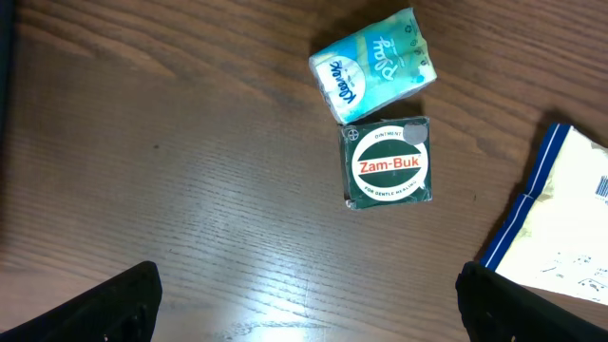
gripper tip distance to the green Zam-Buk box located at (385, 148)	14.8 centimeters
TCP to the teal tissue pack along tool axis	14.1 centimeters
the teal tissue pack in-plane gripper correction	Right: 4.4 centimeters, up: 4.4 centimeters
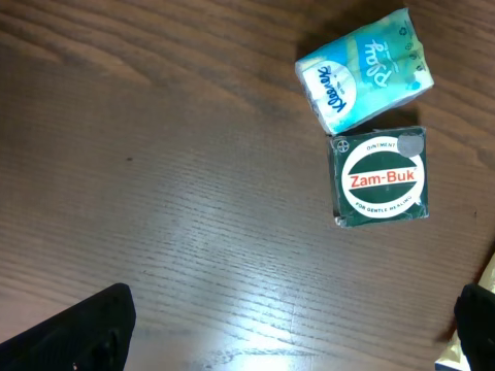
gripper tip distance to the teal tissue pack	15.4 centimeters
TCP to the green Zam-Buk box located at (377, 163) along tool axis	13.6 centimeters
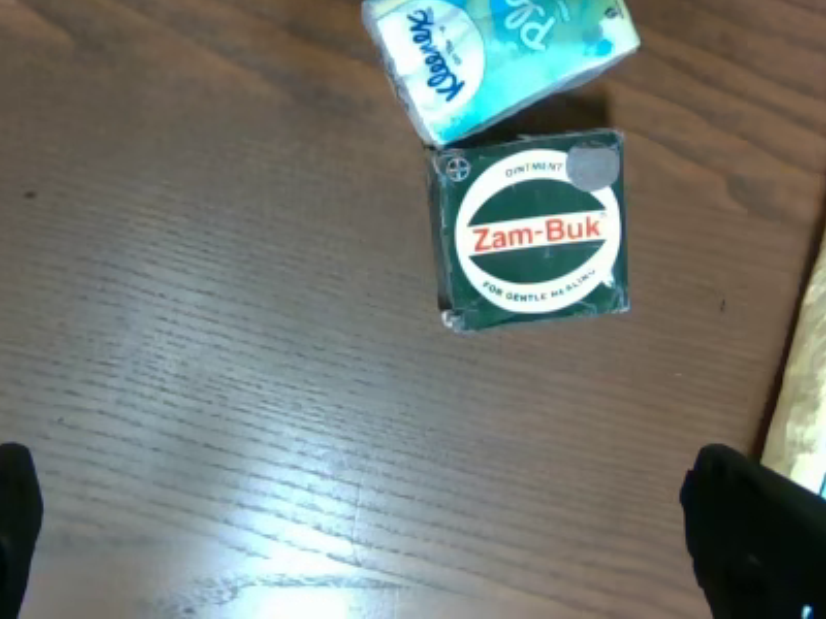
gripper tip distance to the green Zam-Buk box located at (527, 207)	14.8 centimeters
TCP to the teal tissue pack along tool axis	14.1 centimeters
